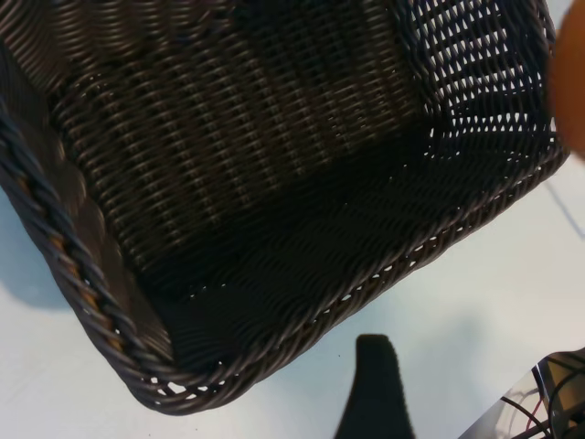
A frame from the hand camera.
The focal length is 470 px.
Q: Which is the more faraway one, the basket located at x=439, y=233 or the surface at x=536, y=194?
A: The surface at x=536, y=194
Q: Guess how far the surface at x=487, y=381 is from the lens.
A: Approximately 0.381m
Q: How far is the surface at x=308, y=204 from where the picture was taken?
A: Approximately 0.272m
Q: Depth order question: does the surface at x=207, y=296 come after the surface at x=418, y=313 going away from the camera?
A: No
